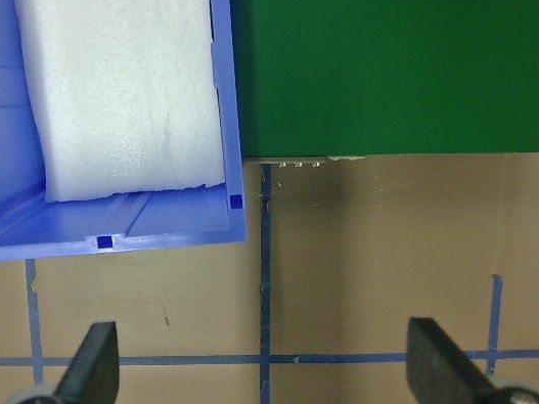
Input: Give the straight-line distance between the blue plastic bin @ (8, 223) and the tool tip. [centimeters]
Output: 27.5 cm
